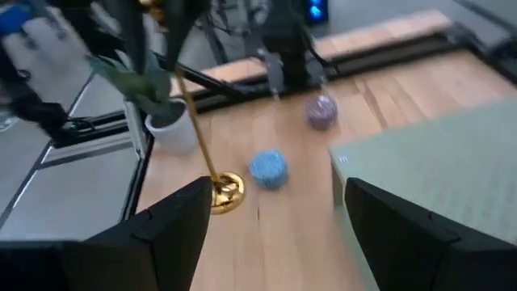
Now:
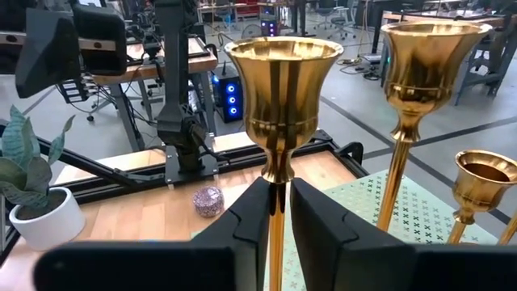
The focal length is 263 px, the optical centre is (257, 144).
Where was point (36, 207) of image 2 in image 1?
[165, 117]
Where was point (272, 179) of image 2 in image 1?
moved
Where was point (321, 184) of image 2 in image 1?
[459, 96]
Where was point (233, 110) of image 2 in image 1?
[315, 11]
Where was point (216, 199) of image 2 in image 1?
[330, 110]
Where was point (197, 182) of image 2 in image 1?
[303, 92]
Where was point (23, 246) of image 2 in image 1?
[160, 149]
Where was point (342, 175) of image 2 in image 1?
[490, 82]
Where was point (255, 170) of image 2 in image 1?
[368, 78]
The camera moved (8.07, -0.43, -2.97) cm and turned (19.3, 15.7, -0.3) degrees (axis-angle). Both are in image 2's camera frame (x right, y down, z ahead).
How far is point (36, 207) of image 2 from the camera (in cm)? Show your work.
In image 1: (165, 117)
Lens distortion: small
With the camera's turn undone = (165, 117) rotated by (-19.3, -15.7, 0.3) degrees = (69, 209)
Parallax in x = 69 - 36 = 33 px
Pixels from centre = 69 - 257 = -188 px
Depth = (focal length * move right - pixels from centre * move ahead) / parallax = (263 * 8.07 - (-188) * (-2.97)) / 33 = (2122.41 - 558.36) / 33 = 1564.05 / 33 = 47.4 cm
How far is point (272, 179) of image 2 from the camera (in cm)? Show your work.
In image 1: it moved, so can't triangulate
Depth by eye: about 9.4 cm
